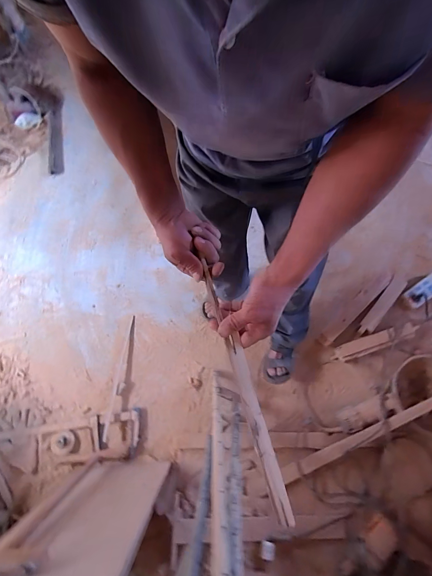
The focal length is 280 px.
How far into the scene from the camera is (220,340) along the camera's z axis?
1.180m

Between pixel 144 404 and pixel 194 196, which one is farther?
pixel 144 404

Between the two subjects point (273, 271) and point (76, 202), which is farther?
point (76, 202)

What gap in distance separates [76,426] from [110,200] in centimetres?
107.2

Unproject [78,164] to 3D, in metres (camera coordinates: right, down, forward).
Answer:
(-0.774, -0.692, 1.580)

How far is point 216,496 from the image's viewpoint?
1.910 ft

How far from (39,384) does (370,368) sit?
52.95 inches

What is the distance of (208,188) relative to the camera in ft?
1.930

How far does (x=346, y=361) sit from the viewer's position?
42.81 inches

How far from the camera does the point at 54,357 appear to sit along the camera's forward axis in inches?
47.31

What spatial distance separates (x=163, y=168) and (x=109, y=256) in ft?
3.356

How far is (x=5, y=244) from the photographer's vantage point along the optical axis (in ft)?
4.618

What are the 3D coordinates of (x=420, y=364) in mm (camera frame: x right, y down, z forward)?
(827, 307, 1134)

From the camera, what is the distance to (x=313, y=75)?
0.216 m

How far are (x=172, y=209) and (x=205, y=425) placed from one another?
0.878m

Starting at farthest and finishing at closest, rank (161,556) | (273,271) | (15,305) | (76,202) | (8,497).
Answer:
(76,202), (15,305), (8,497), (161,556), (273,271)

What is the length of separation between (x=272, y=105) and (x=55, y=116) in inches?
77.02

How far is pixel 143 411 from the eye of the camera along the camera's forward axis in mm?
1095

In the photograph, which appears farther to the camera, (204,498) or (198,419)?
(198,419)

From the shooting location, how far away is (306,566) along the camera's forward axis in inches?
35.02

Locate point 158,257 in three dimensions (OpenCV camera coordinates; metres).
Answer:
(-0.278, -0.150, 1.365)

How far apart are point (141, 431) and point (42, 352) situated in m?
0.564

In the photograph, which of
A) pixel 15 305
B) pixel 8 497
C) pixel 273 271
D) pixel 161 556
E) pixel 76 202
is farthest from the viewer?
pixel 76 202
